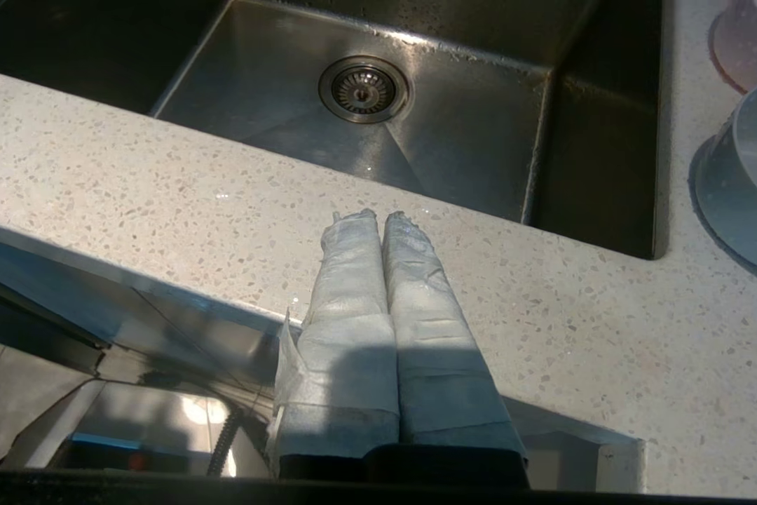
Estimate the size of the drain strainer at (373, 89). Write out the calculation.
True size ≈ 12.1 cm
Endpoints: (319, 89), (406, 89)
Size in the image = 406 - 319 = 87 px
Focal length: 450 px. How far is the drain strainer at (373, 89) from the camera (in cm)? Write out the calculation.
Distance = focal length * true size / size in the image = 450 * 12.1 / 87 = 62.6 cm
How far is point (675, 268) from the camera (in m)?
0.259
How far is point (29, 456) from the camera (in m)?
0.724
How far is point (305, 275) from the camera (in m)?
0.250
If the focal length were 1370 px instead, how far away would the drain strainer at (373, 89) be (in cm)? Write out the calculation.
Distance = focal length * true size / size in the image = 1370 * 12.1 / 87 = 190.5 cm
